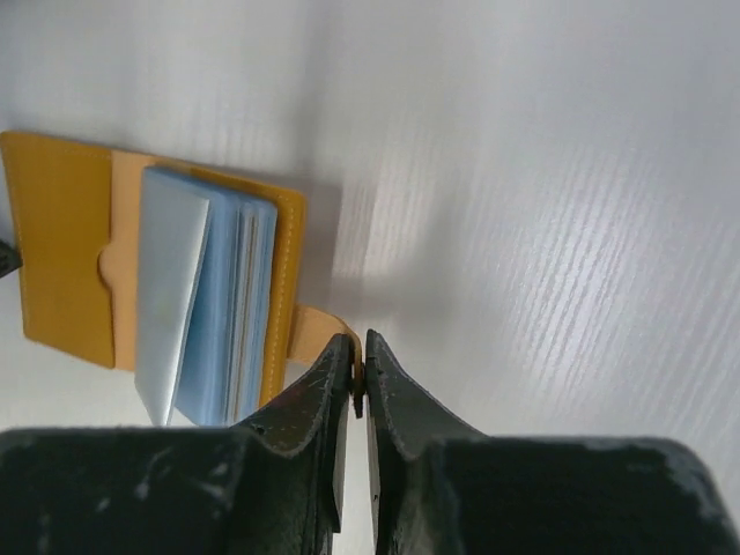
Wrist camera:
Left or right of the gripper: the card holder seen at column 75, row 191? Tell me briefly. Hmm, left.
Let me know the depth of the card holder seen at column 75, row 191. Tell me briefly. Looks like 19.5 centimeters.
